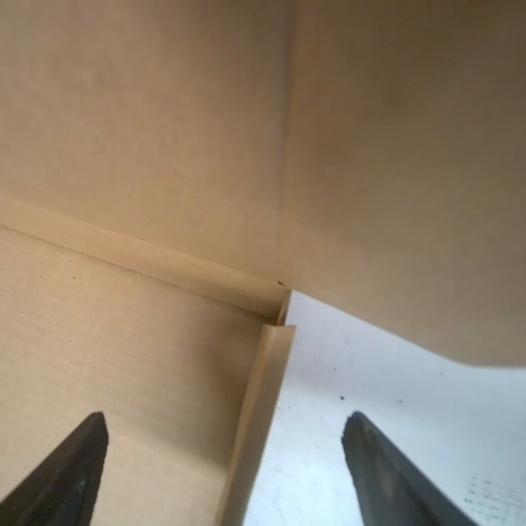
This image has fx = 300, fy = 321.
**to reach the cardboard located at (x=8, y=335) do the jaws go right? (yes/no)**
No

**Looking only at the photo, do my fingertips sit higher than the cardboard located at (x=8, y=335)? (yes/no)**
No

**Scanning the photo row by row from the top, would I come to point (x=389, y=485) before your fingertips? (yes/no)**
No

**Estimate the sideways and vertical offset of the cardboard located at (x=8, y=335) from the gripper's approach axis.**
Left: 14.2 centimetres, down: 3.7 centimetres

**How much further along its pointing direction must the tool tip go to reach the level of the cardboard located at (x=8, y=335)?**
About 8.6 centimetres

